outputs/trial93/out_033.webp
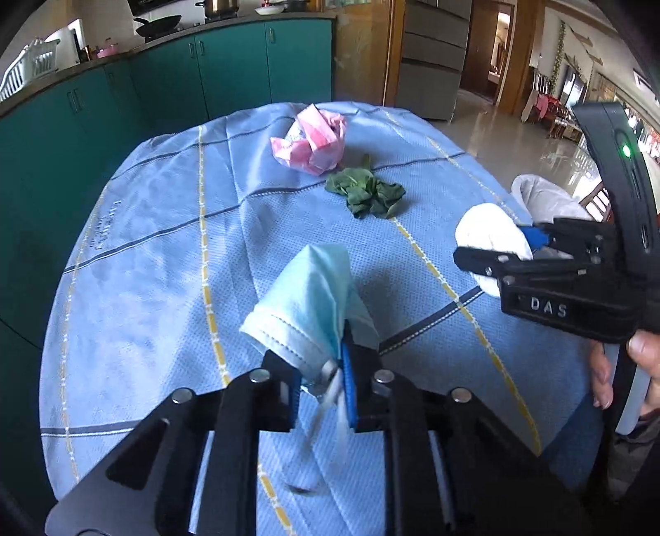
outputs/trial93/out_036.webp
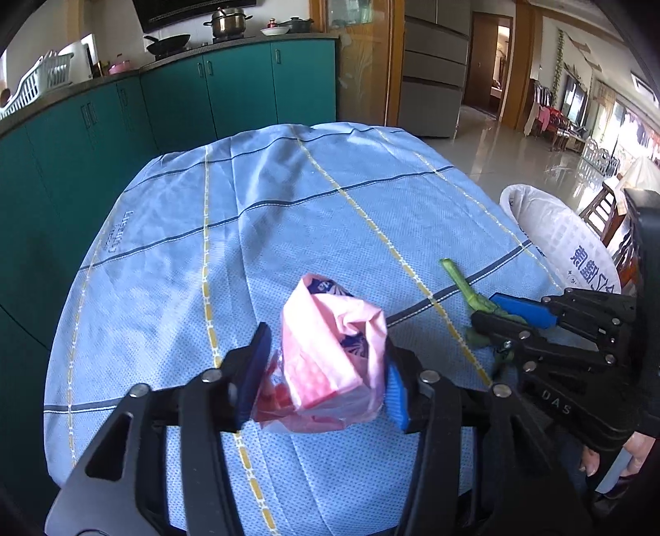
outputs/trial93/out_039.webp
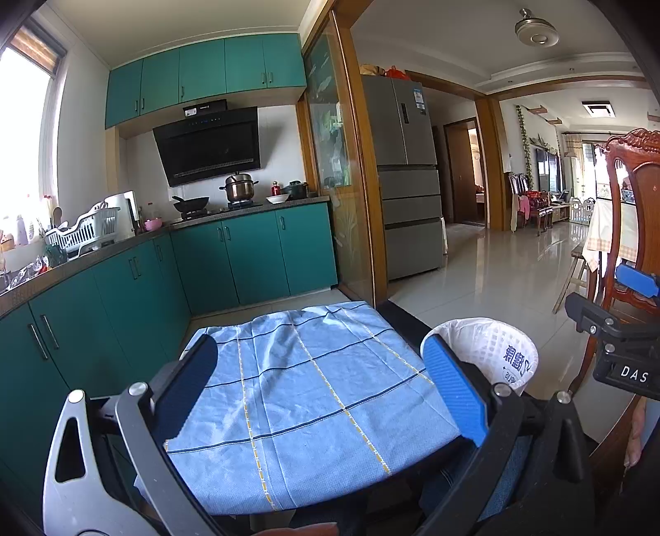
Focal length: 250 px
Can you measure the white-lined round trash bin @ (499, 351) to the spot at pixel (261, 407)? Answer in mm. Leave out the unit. 579
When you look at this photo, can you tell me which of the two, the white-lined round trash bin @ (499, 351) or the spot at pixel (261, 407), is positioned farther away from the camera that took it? white-lined round trash bin @ (499, 351)
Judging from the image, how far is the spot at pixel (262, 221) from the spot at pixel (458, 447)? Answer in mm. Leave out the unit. 1826
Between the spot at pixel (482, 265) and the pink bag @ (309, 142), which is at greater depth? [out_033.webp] pink bag @ (309, 142)
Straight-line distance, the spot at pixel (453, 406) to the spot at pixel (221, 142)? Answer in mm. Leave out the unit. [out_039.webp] 2307
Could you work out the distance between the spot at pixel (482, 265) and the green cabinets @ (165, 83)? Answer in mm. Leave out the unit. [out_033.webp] 1720
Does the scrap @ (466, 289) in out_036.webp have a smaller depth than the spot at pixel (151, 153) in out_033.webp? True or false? True
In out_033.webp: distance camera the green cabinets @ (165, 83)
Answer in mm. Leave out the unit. 1000
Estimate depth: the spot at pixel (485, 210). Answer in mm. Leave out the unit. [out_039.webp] 3745
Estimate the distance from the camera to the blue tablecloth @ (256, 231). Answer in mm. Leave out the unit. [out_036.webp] 227
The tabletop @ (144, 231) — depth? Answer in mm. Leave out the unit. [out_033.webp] 202
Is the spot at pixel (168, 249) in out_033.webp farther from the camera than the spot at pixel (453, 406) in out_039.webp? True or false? True
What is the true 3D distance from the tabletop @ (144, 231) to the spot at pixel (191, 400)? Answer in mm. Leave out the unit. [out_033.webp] 204
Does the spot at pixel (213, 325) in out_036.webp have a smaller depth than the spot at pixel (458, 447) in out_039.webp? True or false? True
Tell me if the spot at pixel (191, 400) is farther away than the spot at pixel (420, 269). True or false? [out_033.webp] False
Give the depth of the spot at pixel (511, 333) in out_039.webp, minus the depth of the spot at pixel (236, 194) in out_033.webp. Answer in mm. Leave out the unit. 246
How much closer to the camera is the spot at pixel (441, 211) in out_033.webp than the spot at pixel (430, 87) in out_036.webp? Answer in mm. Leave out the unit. 1179
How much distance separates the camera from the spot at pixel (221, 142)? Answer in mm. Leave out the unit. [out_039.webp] 1887
